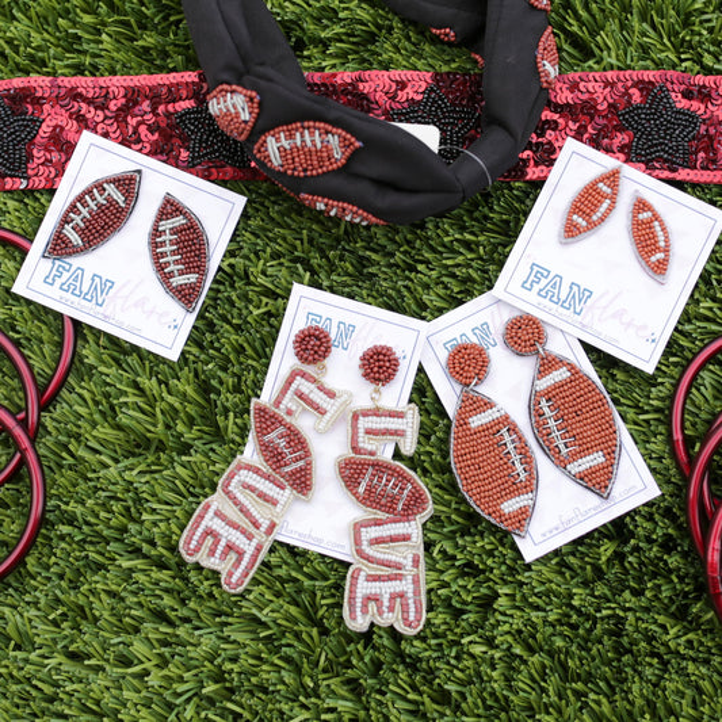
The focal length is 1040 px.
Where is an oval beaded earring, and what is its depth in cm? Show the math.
Pixel: (489, 449)
Edges: (459, 344), (518, 535)
Size in pixels = sqrt((518 - 459)^2 + (535 - 344)^2) = 200 px
Real size ≈ 7.6 cm
Depth = focal length * real size / size in pixels = 1040 * 7.6 / 200 = 39.5 cm
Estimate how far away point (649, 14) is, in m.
0.408
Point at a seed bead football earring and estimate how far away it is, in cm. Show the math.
Pixel: (388, 508)
Edges: (379, 346), (388, 625)
Size in pixels = sqrt((388 - 379)^2 + (625 - 346)^2) = 279 px
Real size ≈ 10.6 cm
Depth = focal length * real size / size in pixels = 1040 * 10.6 / 279 = 39.5 cm
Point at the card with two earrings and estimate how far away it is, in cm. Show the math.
Pixel: (530, 427)
Edges: (457, 308), (592, 527)
Size in pixels = sqrt((592 - 457)^2 + (527 - 308)^2) = 257 px
Real size ≈ 9.9 cm
Depth = focal length * real size / size in pixels = 1040 * 9.9 / 257 = 40.1 cm
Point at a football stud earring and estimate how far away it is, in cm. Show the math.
Pixel: (592, 205)
Edges: (564, 241), (619, 168)
Size in pixels = sqrt((619 - 564)^2 + (241 - 168)^2) = 91 px
Real size ≈ 3.6 cm
Depth = focal length * real size / size in pixels = 1040 * 3.6 / 91 = 41.1 cm
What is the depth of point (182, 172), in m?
0.407
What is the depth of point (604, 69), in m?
0.408
